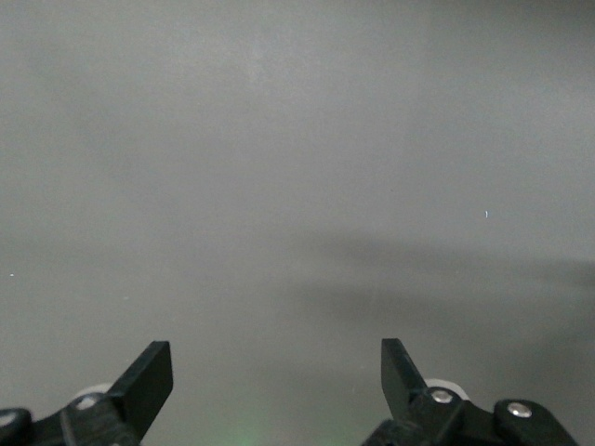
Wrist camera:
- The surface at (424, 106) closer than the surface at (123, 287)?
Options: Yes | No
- Yes
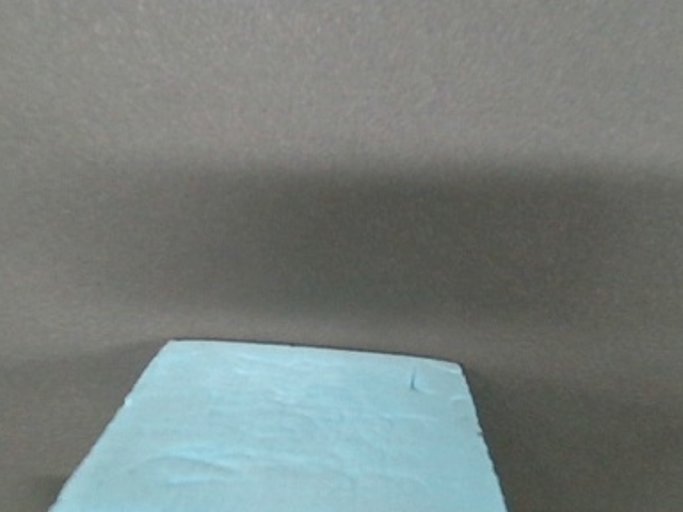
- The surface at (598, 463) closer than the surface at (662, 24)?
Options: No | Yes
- No
